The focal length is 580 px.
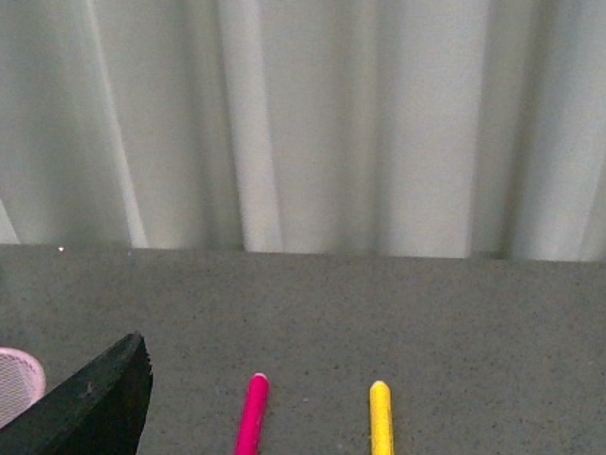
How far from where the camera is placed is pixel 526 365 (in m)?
0.486

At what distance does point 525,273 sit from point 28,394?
47.5cm

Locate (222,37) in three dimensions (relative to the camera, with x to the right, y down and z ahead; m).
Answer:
(-0.075, -0.178, 0.544)

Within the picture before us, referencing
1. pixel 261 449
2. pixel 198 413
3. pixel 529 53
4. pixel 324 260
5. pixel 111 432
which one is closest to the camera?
pixel 111 432

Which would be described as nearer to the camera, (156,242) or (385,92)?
(385,92)

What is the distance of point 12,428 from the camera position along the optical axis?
3.02 inches

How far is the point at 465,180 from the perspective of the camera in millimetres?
593

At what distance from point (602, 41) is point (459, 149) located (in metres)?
0.160

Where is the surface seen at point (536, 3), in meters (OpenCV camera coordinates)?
(0.219, -0.210, 0.530)

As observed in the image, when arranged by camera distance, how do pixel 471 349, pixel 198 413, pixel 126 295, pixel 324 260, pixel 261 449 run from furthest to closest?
pixel 324 260 > pixel 126 295 > pixel 471 349 > pixel 198 413 > pixel 261 449

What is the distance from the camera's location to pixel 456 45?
521mm

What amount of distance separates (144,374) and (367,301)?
0.486m

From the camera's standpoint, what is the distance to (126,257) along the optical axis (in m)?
0.659

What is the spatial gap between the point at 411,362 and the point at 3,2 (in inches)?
19.93

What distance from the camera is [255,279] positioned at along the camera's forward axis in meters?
0.616

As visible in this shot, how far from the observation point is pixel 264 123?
0.565m

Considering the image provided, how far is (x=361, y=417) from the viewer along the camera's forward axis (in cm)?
44.5

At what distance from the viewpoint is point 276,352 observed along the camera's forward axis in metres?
0.514

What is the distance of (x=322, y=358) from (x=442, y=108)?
0.862ft

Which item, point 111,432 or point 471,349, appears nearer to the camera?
point 111,432

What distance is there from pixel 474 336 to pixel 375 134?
228mm

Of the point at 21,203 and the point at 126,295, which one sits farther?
the point at 21,203

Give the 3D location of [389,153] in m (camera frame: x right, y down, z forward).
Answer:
(0.091, -0.077, 0.604)
